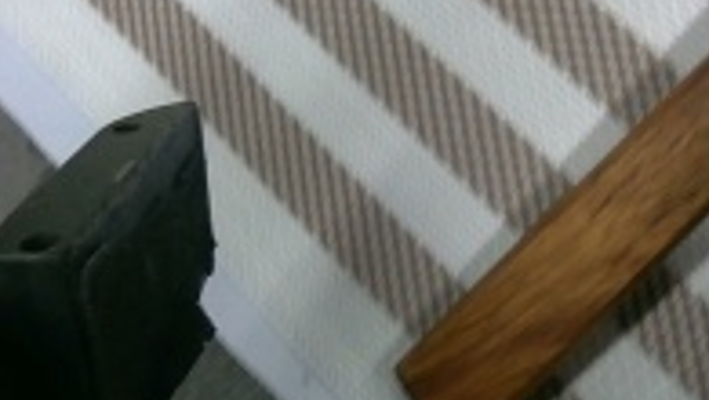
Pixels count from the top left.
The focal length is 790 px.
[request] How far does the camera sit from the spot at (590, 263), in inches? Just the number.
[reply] 4.2
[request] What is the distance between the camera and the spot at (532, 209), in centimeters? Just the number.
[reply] 12.1
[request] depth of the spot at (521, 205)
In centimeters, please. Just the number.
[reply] 12.1
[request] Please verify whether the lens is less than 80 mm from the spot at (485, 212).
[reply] No
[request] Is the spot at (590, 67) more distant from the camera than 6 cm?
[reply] Yes
